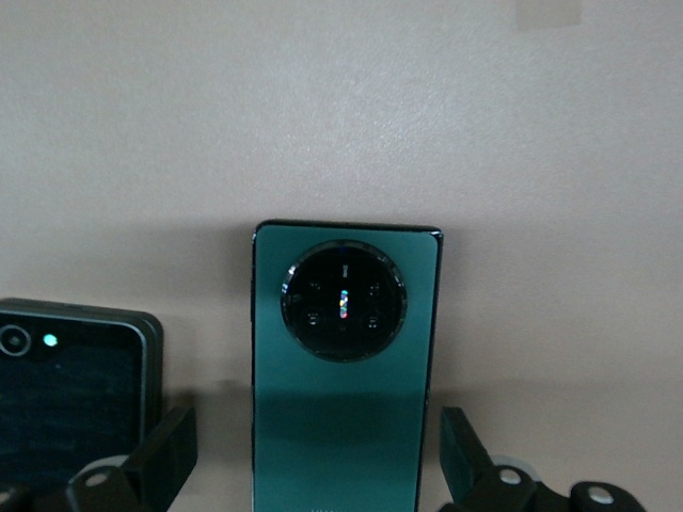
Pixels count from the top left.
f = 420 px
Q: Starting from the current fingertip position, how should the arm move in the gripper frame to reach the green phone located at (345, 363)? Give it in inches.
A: Right by 0.4 inches, up by 0.9 inches, back by 0.2 inches.
